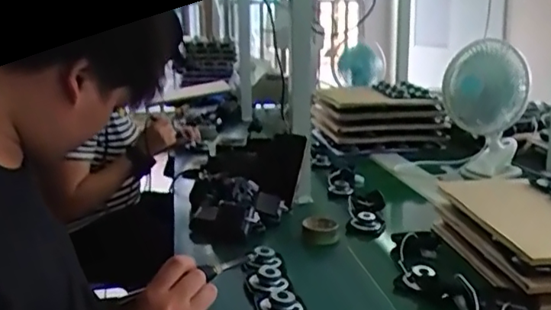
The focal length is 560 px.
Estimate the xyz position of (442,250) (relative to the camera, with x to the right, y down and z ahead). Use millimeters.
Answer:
(280, 161, 942)

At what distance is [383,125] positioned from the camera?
63.73 inches

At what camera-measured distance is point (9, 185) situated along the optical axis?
2.284 ft

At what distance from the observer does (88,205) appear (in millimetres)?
1693

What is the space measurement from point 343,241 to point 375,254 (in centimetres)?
10.6

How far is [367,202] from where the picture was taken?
1.147 metres

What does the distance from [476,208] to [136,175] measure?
1099mm

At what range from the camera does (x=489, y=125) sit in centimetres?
136.0

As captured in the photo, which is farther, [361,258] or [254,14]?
[254,14]

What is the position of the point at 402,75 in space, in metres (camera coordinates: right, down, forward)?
(0.477, -0.299, 2.104)

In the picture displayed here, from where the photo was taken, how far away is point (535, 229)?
2.687 feet

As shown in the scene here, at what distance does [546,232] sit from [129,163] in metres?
1.211

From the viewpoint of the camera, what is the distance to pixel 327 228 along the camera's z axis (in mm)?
1005

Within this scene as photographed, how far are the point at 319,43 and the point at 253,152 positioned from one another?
1.014 meters

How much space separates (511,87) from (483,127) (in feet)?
0.432

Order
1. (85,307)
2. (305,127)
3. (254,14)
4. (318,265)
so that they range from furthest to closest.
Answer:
(254,14) > (305,127) > (318,265) > (85,307)

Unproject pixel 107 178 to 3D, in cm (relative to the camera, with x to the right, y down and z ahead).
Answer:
(-49.1, 6.8, 164.3)

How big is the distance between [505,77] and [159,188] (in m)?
1.135

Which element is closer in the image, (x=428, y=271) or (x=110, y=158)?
(x=428, y=271)

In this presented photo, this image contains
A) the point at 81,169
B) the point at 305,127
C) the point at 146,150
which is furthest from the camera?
the point at 81,169

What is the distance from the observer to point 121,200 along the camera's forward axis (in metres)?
1.775

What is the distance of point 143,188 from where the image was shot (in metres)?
1.759

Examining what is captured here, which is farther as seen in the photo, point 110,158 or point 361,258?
point 110,158
